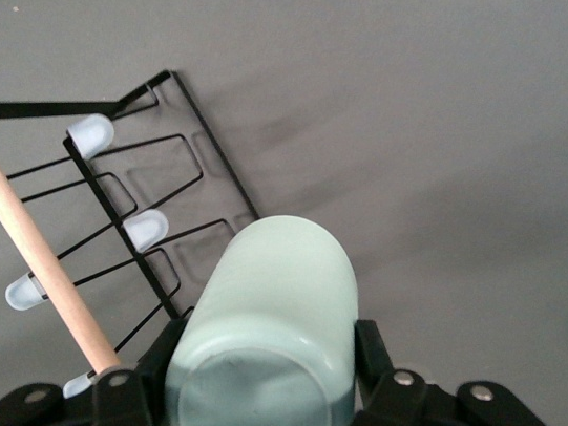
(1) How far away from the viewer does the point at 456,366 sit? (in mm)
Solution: 398 mm
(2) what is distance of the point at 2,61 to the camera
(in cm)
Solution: 38.8 cm
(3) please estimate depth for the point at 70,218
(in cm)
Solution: 42.0 cm
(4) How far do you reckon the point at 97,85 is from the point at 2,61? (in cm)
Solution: 9.9 cm
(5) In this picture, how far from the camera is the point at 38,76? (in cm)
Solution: 38.7 cm
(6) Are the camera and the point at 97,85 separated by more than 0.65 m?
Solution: no
